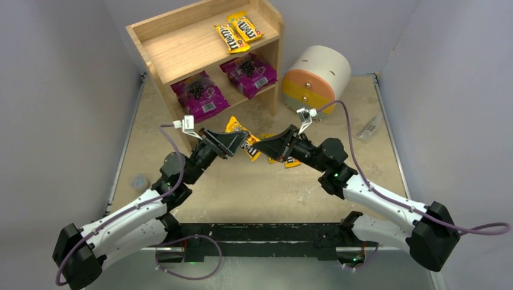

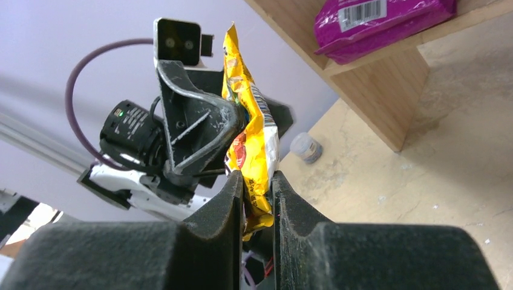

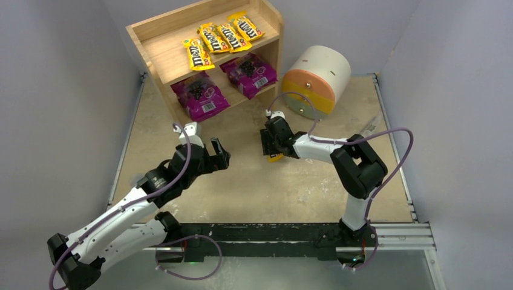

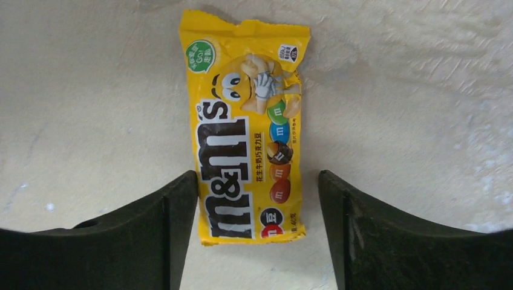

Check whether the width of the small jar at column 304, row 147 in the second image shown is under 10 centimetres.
yep
